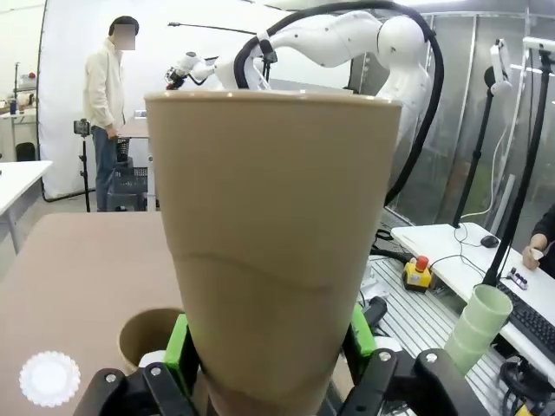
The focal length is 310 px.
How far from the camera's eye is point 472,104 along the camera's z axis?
2.346 metres

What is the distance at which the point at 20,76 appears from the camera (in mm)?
2617

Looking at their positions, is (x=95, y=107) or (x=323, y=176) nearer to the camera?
(x=323, y=176)

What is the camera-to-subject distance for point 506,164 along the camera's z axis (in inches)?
82.57

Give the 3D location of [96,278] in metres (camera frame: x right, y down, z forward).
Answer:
(-0.333, 0.123, 0.523)

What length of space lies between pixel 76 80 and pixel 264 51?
2710 millimetres

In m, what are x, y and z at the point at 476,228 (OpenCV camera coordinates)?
(0.935, 0.067, 1.236)

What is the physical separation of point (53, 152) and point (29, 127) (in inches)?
31.27

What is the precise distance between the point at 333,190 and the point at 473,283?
3.237ft

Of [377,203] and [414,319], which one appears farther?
[414,319]

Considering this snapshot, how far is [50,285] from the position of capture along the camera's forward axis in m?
0.472

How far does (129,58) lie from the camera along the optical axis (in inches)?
99.82

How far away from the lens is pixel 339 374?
1.338 ft

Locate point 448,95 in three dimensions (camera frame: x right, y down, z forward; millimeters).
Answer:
(1711, -1148, 2582)

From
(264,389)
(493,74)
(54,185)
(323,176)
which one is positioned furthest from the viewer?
(54,185)

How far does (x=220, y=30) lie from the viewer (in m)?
2.816

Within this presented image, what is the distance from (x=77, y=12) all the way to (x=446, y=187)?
394.9 centimetres

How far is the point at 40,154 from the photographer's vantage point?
2455 mm

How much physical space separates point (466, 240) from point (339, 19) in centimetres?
97.1

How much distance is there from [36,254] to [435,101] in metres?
0.929

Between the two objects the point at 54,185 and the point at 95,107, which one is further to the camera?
the point at 54,185

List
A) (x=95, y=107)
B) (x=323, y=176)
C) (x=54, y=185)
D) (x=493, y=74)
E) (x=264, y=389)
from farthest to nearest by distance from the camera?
(x=54, y=185), (x=95, y=107), (x=493, y=74), (x=264, y=389), (x=323, y=176)

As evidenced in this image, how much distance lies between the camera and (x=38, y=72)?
2152 mm
